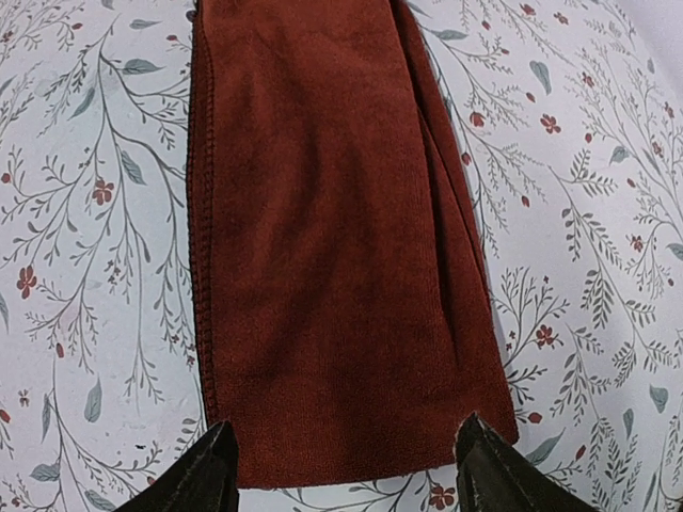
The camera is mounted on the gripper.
Prompt: How far does the dark red towel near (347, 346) sit from the gripper fingertips?
Response: About 6.6 cm

